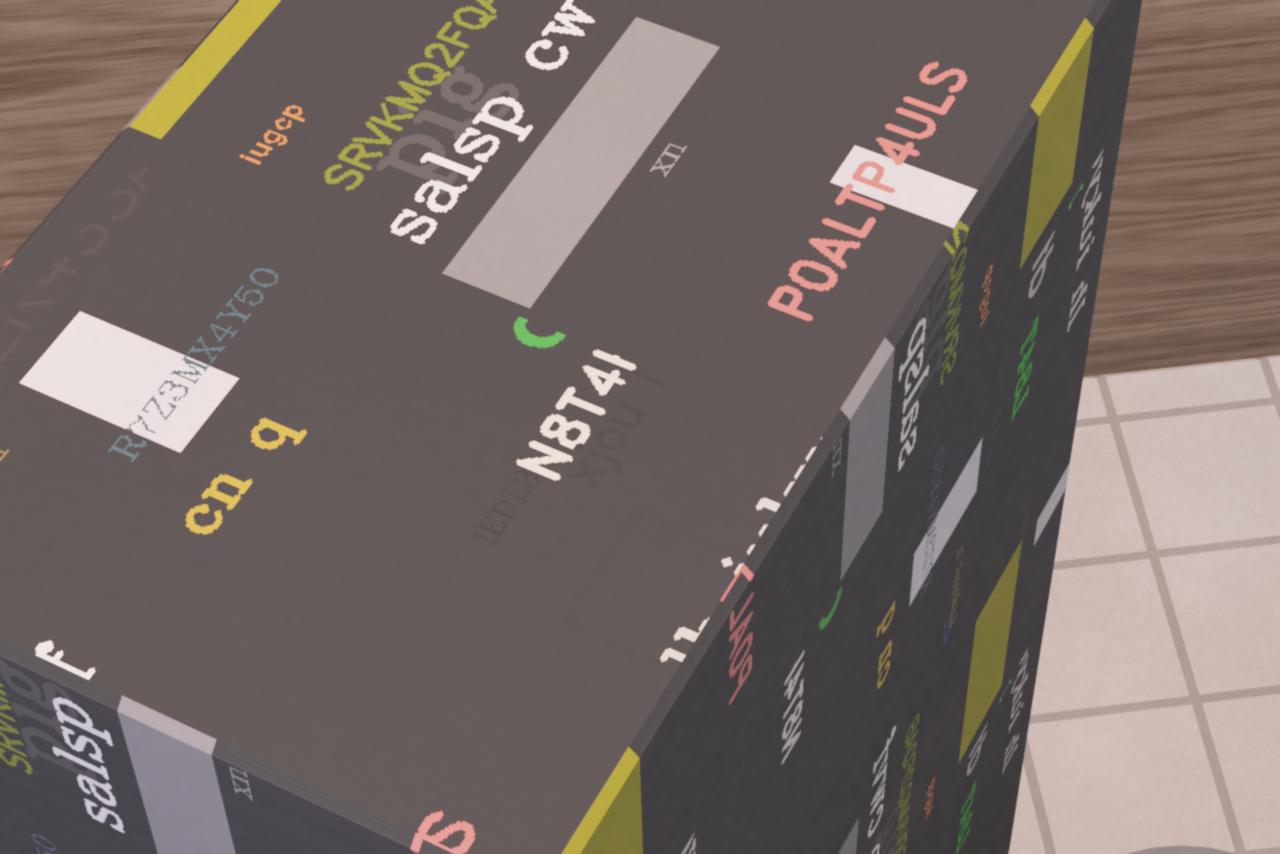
* **the spot at pixel (655,682) z distance from camera:** 19.6 cm
* **the spot at pixel (218,241) z distance from camera:** 22.1 cm
* **the spot at pixel (1025,354) z distance from camera:** 25.7 cm
* **the spot at pixel (750,80) z distance from camera:** 23.0 cm
* **the spot at pixel (147,348) z distance from camera:** 21.4 cm
* **the spot at pixel (104,467) z distance from camera:** 20.8 cm
